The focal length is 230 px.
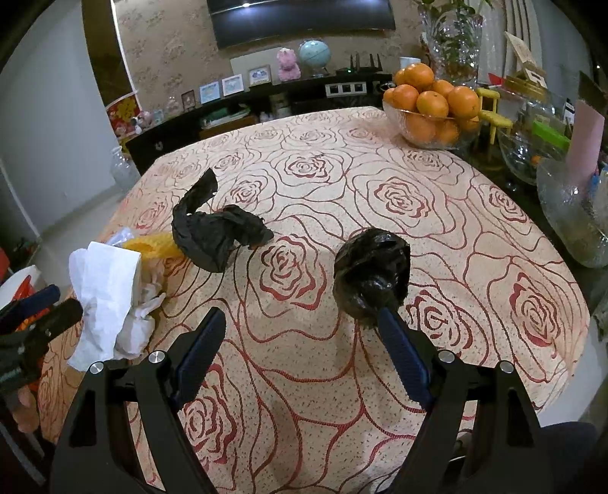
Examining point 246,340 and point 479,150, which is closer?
point 246,340

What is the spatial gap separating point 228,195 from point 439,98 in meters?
0.326

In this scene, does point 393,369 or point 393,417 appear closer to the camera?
point 393,417

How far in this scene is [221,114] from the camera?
1191 mm

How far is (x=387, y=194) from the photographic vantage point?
24.4 centimetres

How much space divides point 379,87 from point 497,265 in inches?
52.72

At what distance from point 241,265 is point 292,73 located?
1.304 metres

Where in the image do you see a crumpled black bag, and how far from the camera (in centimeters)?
(216, 236), 18.0 centimeters

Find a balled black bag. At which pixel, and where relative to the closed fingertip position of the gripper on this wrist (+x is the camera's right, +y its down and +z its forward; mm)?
(372, 273), offset (38, -24, -3)

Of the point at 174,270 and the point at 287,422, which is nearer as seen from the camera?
the point at 287,422

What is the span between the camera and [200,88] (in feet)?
3.449

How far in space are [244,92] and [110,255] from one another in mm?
1283

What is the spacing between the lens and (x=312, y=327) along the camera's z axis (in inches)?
6.01

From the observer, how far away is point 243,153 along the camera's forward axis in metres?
0.412

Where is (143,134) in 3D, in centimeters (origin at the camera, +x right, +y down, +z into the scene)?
(-97.8, -71.7, 107.3)

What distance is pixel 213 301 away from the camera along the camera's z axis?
0.594ft

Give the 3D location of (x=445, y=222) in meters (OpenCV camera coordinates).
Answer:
(0.141, -0.028, 0.199)

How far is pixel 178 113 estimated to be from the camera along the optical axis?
111.9cm

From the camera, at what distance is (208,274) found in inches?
7.97
